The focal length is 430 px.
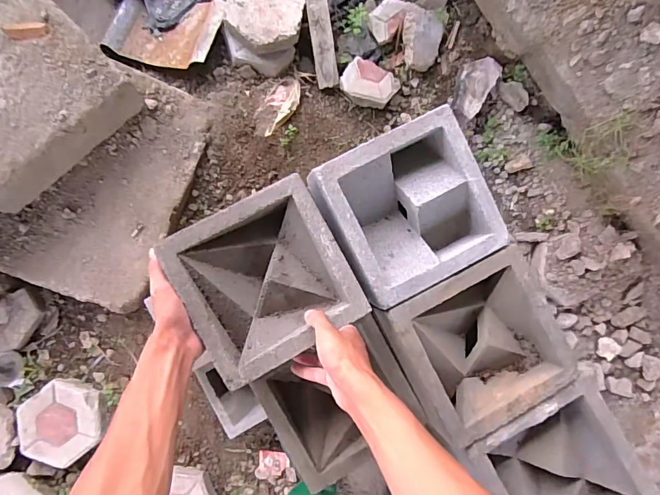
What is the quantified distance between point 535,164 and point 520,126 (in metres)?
0.12

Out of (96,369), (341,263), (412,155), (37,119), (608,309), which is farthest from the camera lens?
(608,309)

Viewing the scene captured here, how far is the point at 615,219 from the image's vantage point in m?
1.16

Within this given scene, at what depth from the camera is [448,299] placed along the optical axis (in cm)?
55.3

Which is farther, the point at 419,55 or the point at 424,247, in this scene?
the point at 419,55

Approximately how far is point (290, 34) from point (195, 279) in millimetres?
826

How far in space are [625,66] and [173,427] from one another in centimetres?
113.4

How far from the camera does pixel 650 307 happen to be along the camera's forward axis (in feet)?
4.11

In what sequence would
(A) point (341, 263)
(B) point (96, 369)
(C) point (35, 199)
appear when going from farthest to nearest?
(B) point (96, 369) → (C) point (35, 199) → (A) point (341, 263)

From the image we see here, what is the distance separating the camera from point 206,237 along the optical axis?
0.51 metres

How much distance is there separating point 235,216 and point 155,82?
736 millimetres

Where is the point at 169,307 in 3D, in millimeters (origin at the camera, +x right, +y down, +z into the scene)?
(-183, 68, 486)

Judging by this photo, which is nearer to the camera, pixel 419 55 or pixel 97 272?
pixel 97 272

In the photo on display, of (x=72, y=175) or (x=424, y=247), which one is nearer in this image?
(x=424, y=247)

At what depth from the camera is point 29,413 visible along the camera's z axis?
104.7 centimetres

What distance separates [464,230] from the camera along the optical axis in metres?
0.59

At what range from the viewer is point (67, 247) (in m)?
1.04

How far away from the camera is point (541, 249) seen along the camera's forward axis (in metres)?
1.21

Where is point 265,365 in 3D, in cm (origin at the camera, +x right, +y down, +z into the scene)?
(-7.6, 13.9, 50.4)

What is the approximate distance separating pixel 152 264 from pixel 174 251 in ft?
0.10

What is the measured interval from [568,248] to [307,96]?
837 mm

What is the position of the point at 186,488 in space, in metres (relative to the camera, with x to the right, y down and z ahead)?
(-0.369, 0.617, 1.093)

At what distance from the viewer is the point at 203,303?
51.1 centimetres
